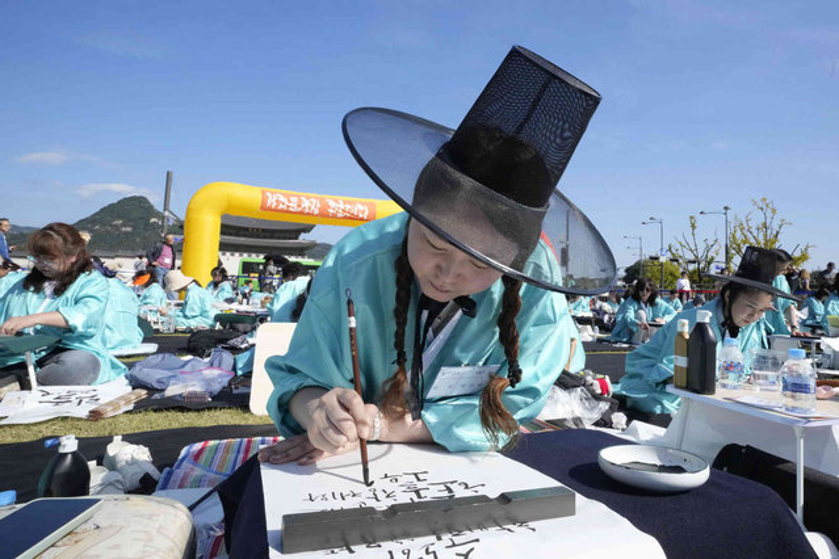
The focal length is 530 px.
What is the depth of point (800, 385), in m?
1.805
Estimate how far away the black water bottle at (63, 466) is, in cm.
168.8
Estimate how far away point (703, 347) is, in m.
2.045
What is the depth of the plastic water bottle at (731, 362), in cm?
233.0
